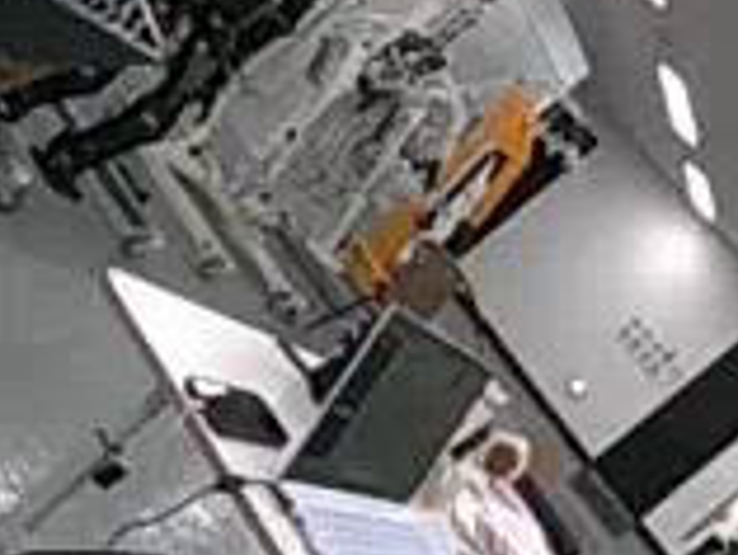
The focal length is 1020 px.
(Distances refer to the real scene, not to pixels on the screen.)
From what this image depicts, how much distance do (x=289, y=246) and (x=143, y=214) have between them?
5.177 feet

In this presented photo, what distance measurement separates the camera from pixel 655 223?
8567 mm

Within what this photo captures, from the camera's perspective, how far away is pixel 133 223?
3703mm

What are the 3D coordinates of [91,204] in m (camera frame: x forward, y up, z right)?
(3.661, 0.247, -0.926)

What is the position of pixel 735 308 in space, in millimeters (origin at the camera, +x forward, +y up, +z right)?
(8398, -260, 3140)

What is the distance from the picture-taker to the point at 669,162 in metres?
8.332

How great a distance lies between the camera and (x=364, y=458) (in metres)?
1.262

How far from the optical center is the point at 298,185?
5.608 meters

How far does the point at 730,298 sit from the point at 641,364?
3.130 ft

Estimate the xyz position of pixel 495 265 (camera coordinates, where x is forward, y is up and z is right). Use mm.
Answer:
(8782, 100, 1115)

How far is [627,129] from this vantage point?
8.747 metres

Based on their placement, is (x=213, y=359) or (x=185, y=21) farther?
(x=185, y=21)

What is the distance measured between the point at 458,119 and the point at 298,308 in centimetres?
136.1

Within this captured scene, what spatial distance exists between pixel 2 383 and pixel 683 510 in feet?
23.547

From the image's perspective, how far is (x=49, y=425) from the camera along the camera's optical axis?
7.948 feet

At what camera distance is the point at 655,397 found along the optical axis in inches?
333.07

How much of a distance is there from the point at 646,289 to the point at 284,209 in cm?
406.9

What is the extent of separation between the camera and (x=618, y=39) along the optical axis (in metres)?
7.445

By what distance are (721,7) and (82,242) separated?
3689mm
